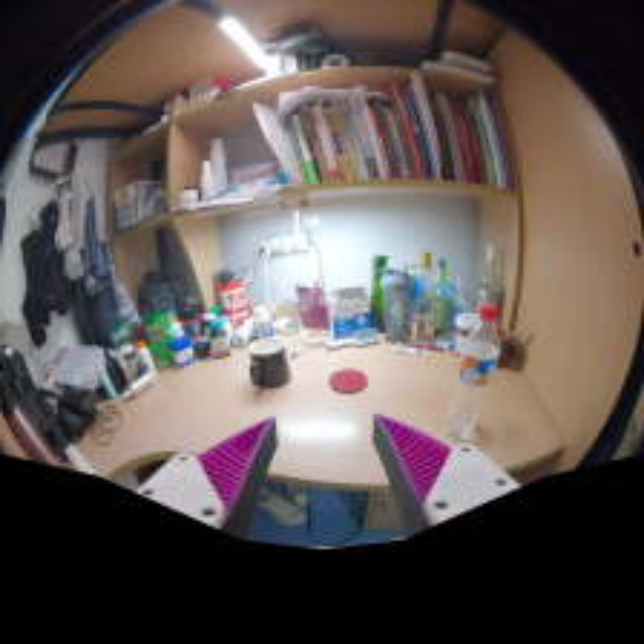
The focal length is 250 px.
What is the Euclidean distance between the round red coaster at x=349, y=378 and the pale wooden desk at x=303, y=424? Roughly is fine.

Roughly 18 centimeters in a straight line.

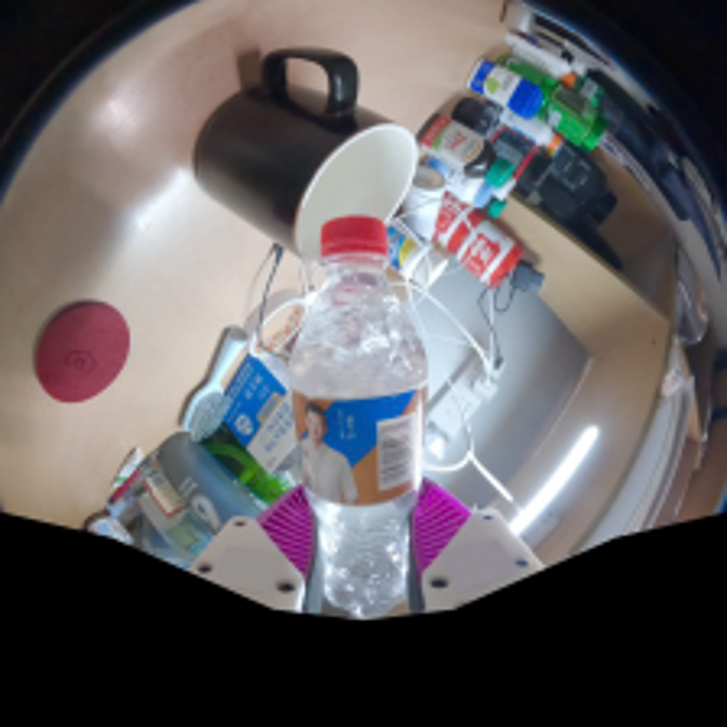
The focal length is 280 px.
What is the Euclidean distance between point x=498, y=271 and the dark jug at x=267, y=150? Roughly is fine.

Roughly 44 centimeters in a straight line.

